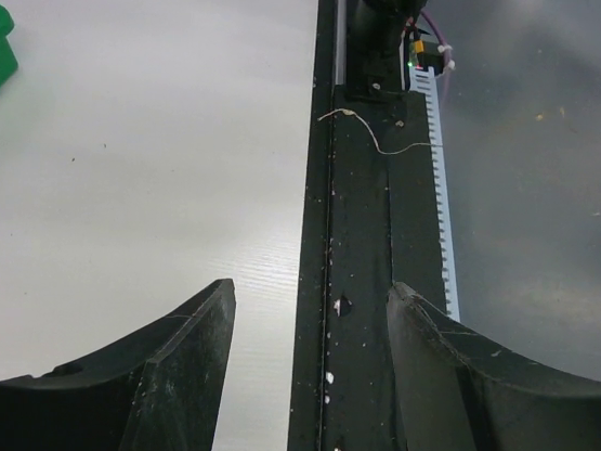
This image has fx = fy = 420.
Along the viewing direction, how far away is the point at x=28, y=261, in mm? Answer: Approx. 367 mm
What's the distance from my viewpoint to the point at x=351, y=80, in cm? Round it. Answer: Approx. 51 cm
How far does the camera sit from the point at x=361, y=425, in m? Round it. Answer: Approx. 0.35 m
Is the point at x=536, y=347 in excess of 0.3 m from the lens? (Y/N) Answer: Y
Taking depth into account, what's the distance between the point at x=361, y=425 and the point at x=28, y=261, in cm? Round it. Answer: Approx. 32 cm
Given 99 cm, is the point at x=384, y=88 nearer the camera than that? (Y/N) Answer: Y
